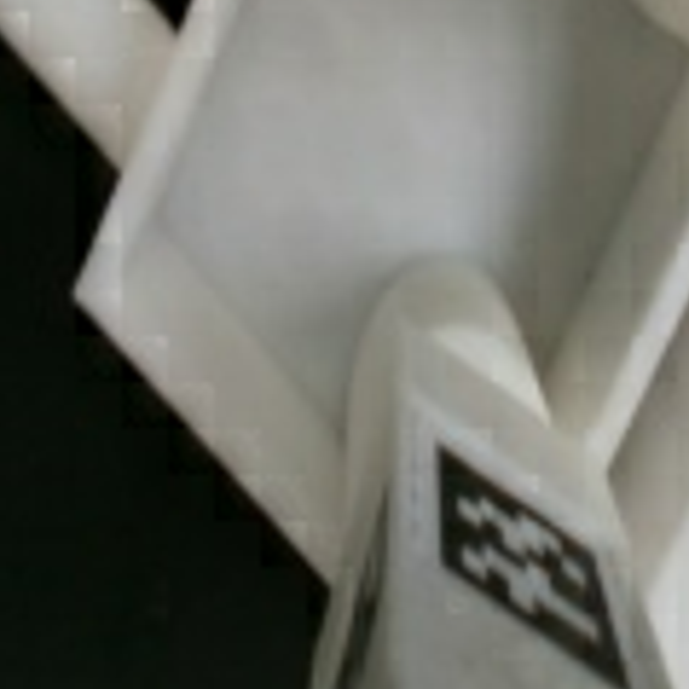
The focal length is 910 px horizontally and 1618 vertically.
From the camera, how far is the spot at (471, 593)? Answer: 8.8 centimeters
In this picture, how far from the camera is the spot at (43, 338)? Answer: 16.0 centimeters
What is the depth value of the spot at (8, 251)? Answer: 15.7 centimeters
distance from camera to the spot at (303, 26)? Answer: 15.0 centimeters
Along the viewing direction, how far away is the spot at (83, 8)? Answer: 13.7 centimeters
How far does the spot at (662, 547) lie from the point of view of this shot? Answer: 14.3 centimeters
